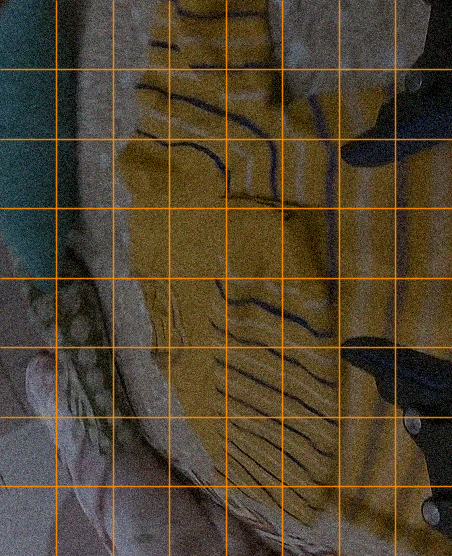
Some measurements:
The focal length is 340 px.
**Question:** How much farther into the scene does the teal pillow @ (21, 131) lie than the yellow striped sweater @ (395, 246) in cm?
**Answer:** roughly 17.0 centimeters

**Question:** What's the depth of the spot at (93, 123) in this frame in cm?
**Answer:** roughly 32.9 centimeters

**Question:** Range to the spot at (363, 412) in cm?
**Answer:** roughly 21.6 centimeters

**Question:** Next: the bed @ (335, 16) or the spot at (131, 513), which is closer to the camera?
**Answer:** the bed @ (335, 16)

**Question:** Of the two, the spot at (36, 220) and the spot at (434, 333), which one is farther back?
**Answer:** the spot at (36, 220)

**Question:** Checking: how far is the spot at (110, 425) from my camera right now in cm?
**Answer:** roughly 58.2 centimeters

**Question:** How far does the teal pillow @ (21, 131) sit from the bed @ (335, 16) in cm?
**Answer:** roughly 36.8 centimeters

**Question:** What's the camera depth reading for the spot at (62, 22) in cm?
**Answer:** roughly 29.3 centimeters

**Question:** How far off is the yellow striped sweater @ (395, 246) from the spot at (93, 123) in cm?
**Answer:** roughly 33.2 centimeters

